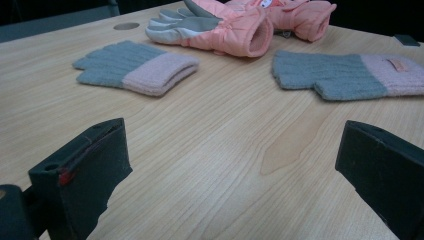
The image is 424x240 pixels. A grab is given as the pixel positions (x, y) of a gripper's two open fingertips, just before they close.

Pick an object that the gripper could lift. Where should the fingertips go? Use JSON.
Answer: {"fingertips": [[138, 63], [189, 78]]}

